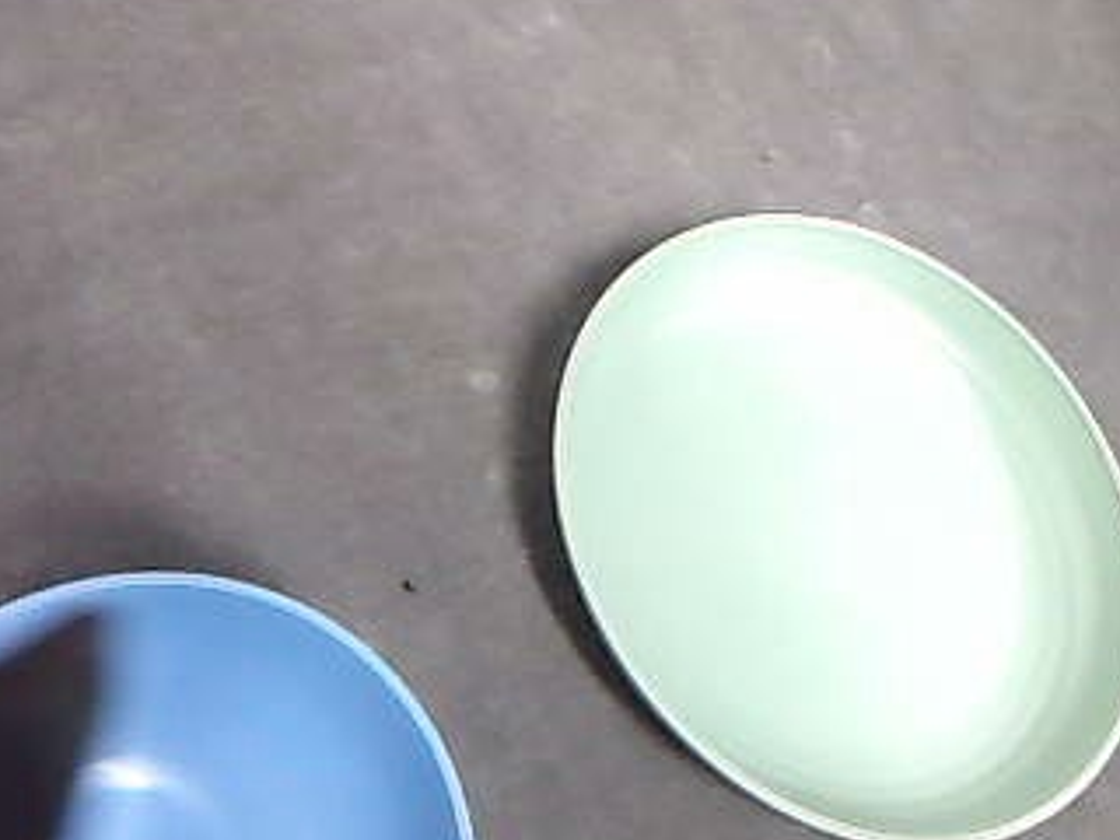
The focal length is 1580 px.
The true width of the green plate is 198 millimetres.
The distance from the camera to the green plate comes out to 500 millimetres.
